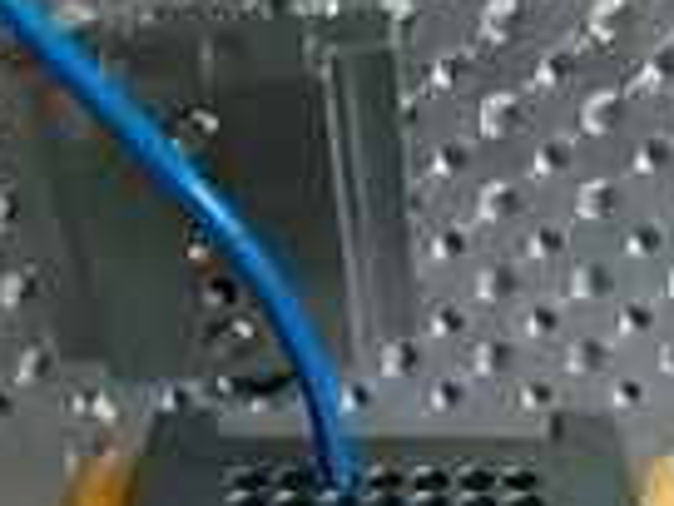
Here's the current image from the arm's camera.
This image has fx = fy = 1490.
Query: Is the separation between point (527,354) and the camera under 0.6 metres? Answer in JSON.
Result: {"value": true}
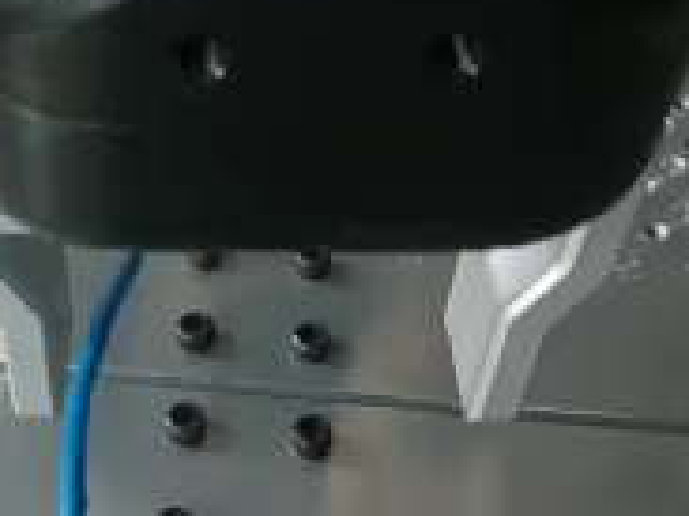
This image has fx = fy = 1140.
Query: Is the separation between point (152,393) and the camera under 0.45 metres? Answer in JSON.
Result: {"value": true}
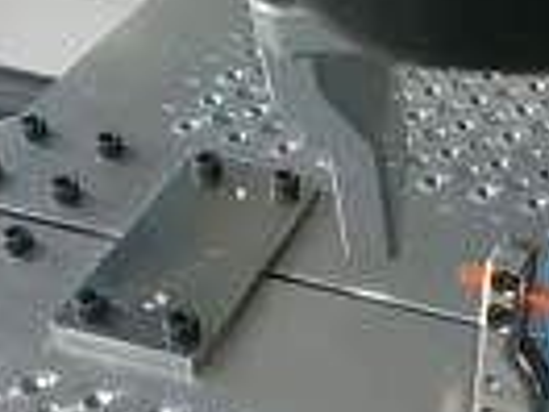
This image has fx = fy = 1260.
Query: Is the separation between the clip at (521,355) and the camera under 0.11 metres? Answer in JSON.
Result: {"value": false}
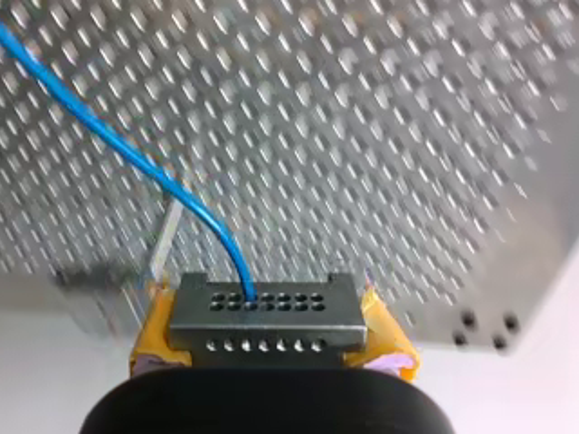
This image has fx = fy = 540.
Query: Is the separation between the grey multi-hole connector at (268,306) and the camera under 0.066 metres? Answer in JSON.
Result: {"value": false}
